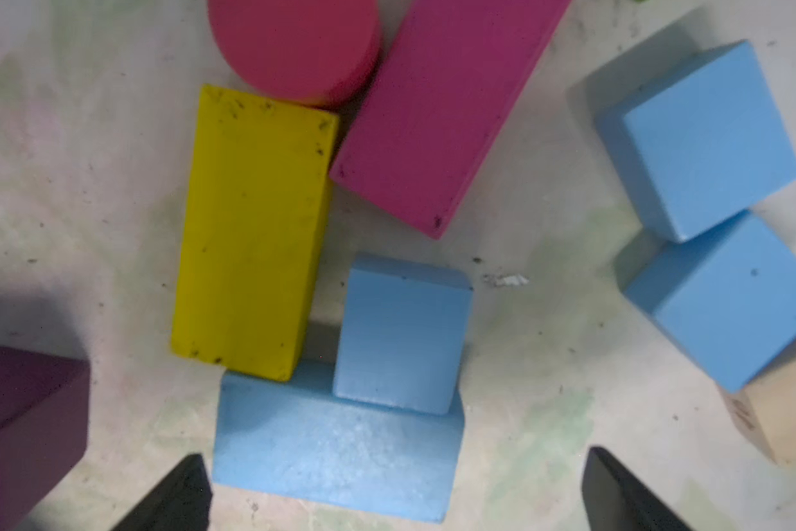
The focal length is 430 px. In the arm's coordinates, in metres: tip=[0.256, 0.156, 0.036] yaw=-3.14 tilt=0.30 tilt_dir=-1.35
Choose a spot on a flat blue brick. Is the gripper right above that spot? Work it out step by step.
Flat blue brick: at (336, 441)
Going straight down, the gripper lands at: (392, 440)
Offset right in the image ≈ -0.013 m
Offset up in the image ≈ -0.001 m
Image right, in the arm's axes = (cos(yaw), sin(yaw)) = (cos(-3.14), sin(-3.14)) = (-1.000, -0.002)
Image up, in the arm's axes = (-sin(yaw), cos(yaw)) = (0.002, -1.000)
Move = offset right × image right + offset up × image up = -0.013 × (-1.000, -0.002) + (-0.001) × (0.002, -1.000) = (0.013, 0.001) m
Target = tip + move = (0.256, 0.156) + (0.013, 0.001) = (0.269, 0.157) m
Length of the move = √(0.013² + 0.001²) = 0.013 m
Lined up (within 0.02 m)? 0.013 < 0.02, so yes
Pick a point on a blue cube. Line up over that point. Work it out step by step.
Blue cube: at (401, 335)
Going straight down, the gripper lands at: (392, 440)
Offset right in the image ≈ 0.002 m
Offset up in the image ≈ 0.025 m
Image right, in the arm's axes = (cos(yaw), sin(yaw)) = (cos(-3.14), sin(-3.14)) = (-1.000, -0.002)
Image up, in the arm's axes = (-sin(yaw), cos(yaw)) = (0.002, -1.000)
Move = offset right × image right + offset up × image up = 0.002 × (-1.000, -0.002) + 0.025 × (0.002, -1.000) = (-0.002, -0.025) m
Target = tip + move = (0.256, 0.156) + (-0.002, -0.025) = (0.254, 0.131) m
Length of the move = √((-0.002)² + (-0.025)²) = 0.025 m
Lined up before the move (within 0.02 m)? 0.025 ≥ 0.02, so no
